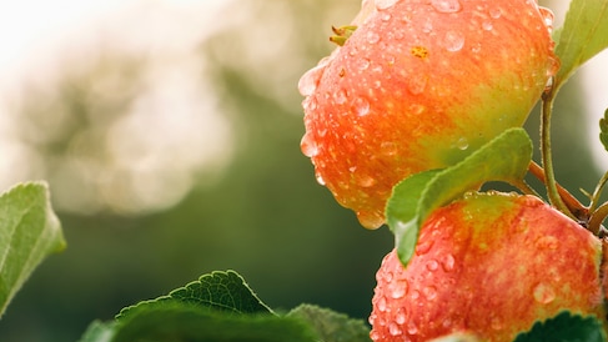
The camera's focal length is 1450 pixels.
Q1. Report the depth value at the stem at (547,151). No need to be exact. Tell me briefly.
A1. 17 in.

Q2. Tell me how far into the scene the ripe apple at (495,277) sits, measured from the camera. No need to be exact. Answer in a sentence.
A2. It's roughly 15 in from the lens.

